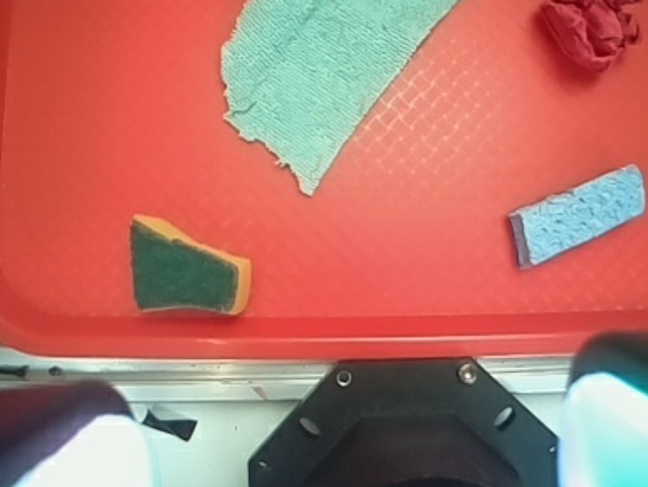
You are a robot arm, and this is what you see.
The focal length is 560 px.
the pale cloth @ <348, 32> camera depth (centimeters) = 29.0
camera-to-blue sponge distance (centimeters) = 27.9
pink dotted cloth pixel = no pink dotted cloth in view
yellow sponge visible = yes
